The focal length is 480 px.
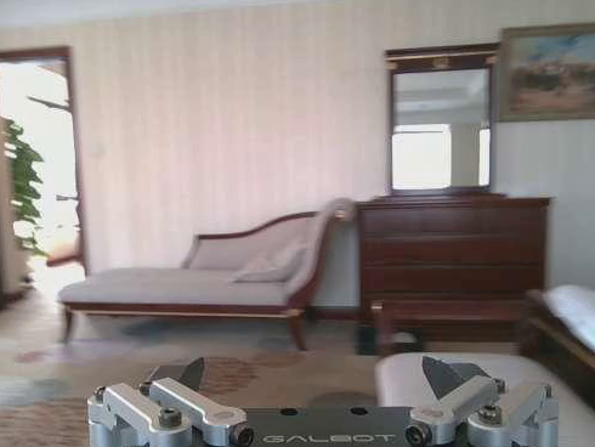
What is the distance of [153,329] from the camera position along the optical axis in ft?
10.683

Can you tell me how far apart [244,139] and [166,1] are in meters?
1.098

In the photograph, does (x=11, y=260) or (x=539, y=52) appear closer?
(x=539, y=52)

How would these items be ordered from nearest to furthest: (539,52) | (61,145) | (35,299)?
(539,52) → (61,145) → (35,299)

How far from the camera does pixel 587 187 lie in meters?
3.284

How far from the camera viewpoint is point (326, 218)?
2.736 m

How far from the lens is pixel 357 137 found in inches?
134.43

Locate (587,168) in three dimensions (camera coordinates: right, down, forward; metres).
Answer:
(1.949, -0.368, 3.276)

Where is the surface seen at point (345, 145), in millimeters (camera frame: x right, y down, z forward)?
(335, -545, 3427)

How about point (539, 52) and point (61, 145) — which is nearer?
point (539, 52)

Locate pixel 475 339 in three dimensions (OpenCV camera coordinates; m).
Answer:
(1.016, 0.665, 2.711)

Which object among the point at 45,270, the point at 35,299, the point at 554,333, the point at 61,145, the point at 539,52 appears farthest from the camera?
the point at 45,270

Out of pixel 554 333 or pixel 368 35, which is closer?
pixel 554 333

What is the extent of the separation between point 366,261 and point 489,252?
2.440ft

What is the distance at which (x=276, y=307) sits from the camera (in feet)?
9.201

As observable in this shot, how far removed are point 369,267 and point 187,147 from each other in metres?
1.597

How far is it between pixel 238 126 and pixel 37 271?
269.5 centimetres

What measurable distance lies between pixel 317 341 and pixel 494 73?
2.121 meters

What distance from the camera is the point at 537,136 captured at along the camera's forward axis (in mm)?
3297

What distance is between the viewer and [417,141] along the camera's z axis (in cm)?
335.3

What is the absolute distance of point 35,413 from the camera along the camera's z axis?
6.691ft

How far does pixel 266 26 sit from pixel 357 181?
4.115 ft

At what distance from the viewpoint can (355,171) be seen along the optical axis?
3431 millimetres
